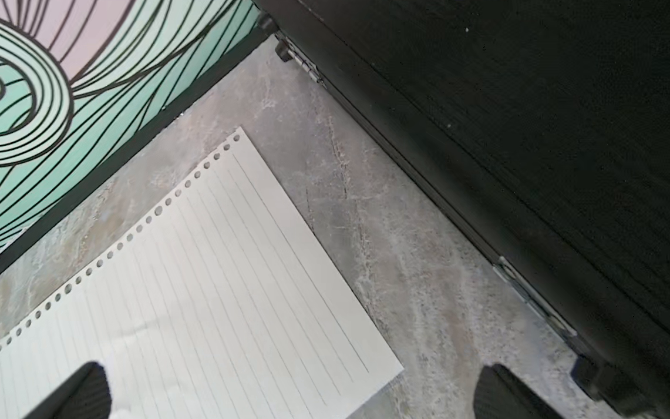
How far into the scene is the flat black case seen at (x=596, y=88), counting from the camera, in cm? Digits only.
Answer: 16
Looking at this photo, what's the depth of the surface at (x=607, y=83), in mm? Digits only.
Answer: 155
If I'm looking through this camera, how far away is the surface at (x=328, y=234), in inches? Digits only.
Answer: 9
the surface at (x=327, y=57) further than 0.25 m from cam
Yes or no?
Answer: no
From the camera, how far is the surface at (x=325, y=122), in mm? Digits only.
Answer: 256
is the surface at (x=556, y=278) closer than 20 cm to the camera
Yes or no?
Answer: yes
